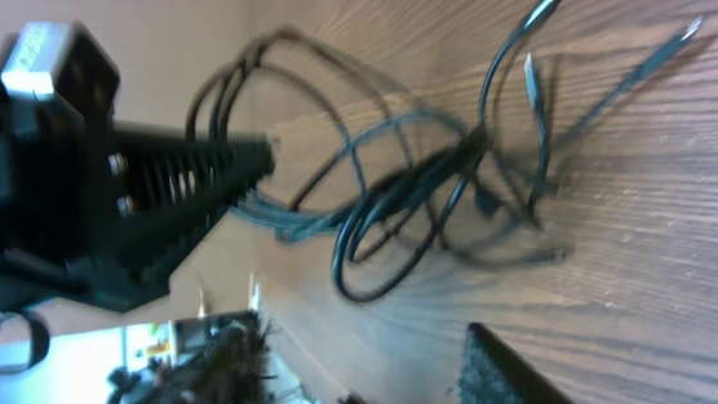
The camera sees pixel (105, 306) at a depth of 192 mm.
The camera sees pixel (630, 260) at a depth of 235 mm.
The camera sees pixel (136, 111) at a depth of 779 mm.
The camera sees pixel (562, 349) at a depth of 276 mm.
